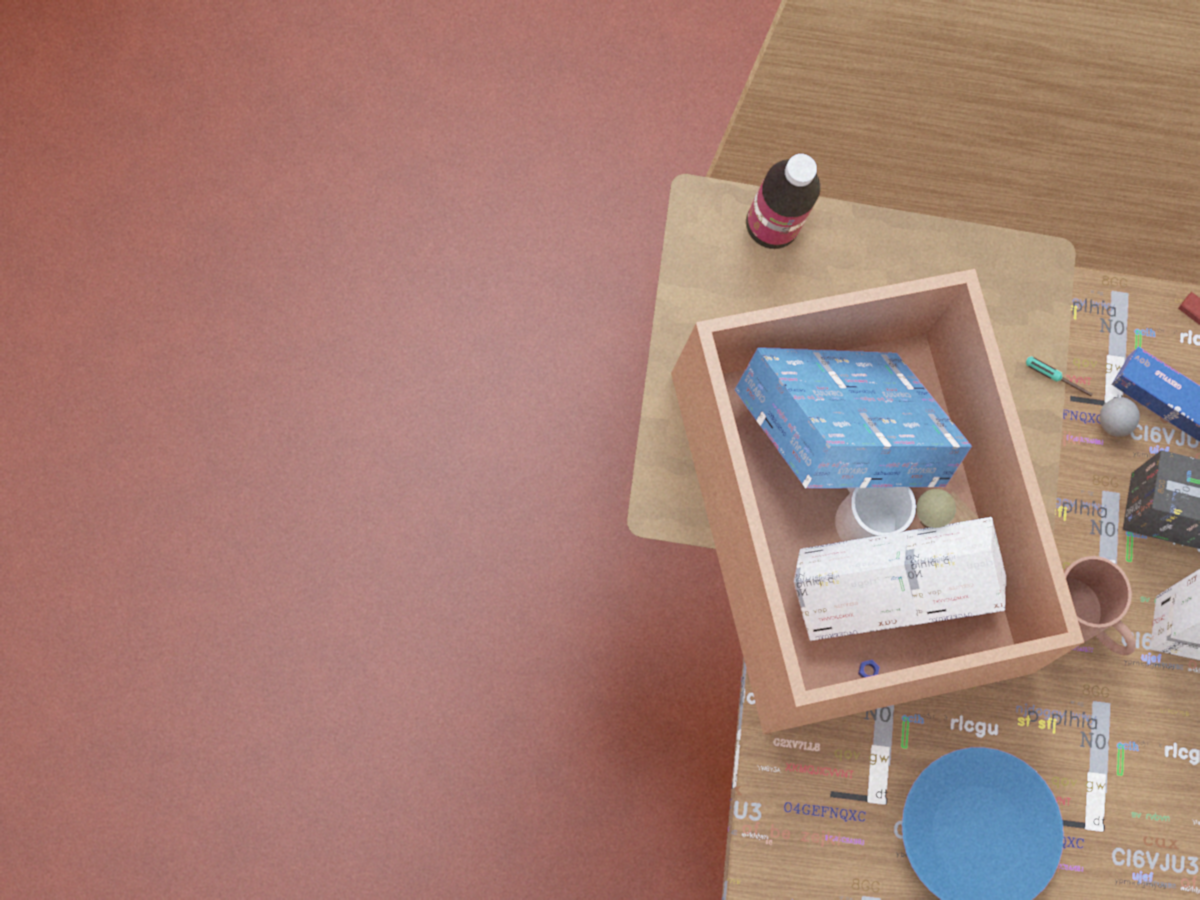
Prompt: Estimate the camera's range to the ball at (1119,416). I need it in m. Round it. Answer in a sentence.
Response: It's 2.6 m away.

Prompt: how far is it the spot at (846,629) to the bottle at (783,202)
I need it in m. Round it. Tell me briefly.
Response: Around 0.5 m, point to point.

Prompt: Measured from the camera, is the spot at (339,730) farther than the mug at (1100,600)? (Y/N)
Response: Y

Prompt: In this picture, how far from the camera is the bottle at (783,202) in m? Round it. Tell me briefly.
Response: Somewhere near 2.5 m.

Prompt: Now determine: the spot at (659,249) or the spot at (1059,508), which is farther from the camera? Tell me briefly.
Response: Looks like the spot at (659,249).

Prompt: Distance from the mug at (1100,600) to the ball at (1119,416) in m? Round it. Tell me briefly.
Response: Just about 0.2 m.

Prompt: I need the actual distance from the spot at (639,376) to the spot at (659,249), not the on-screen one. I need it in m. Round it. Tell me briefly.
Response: Roughly 0.2 m in a straight line.

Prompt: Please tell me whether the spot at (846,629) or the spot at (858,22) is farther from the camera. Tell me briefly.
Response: Looks like the spot at (858,22).

